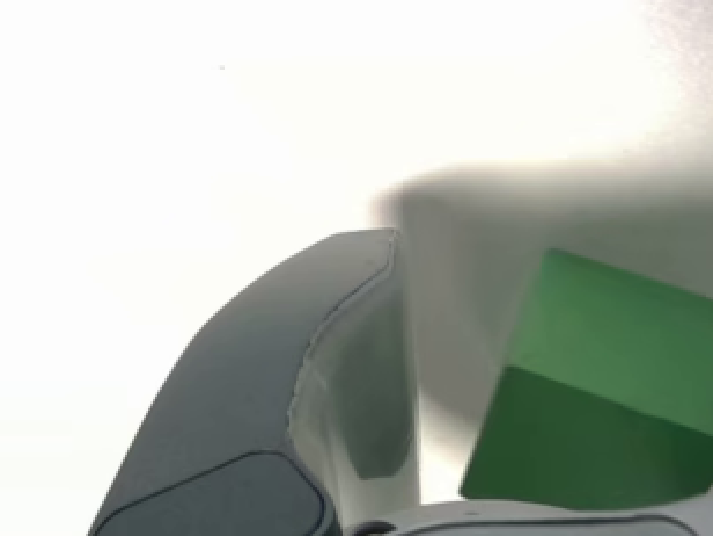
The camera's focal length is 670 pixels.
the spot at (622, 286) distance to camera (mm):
131
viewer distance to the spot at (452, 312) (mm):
161
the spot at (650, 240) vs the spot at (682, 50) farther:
spot at (650, 240)
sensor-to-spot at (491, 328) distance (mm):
159
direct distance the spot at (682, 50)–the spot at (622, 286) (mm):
45
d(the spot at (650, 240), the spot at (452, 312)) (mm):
49
